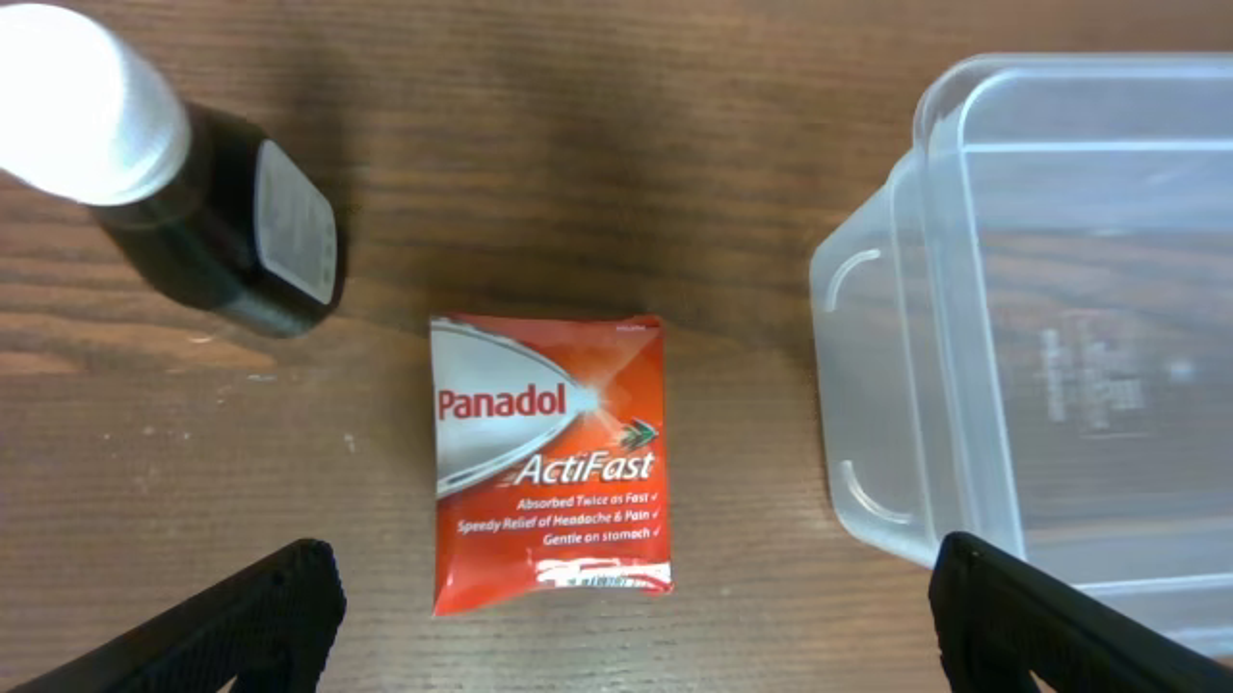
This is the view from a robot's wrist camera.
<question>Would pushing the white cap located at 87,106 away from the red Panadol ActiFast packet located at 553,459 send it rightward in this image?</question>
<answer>no</answer>
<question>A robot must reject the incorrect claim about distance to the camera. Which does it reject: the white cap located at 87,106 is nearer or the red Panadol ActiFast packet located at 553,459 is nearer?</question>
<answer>the red Panadol ActiFast packet is nearer</answer>
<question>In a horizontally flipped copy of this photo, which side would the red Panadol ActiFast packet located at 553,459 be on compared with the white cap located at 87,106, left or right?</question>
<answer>left</answer>
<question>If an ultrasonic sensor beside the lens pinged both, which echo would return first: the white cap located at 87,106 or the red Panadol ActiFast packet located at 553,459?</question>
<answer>the white cap</answer>
